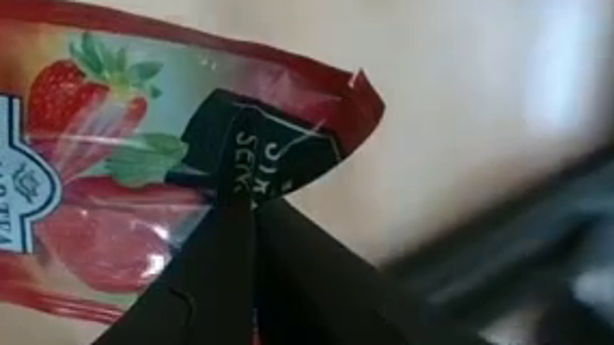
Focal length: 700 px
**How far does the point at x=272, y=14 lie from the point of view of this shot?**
9.3 inches

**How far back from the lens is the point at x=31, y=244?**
4.5 inches

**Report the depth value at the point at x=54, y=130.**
4.0 inches

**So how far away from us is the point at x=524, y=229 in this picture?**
15.2 inches

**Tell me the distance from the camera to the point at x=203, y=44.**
3.8 inches

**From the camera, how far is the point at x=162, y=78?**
3.9 inches

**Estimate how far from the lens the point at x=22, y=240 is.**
4.5 inches

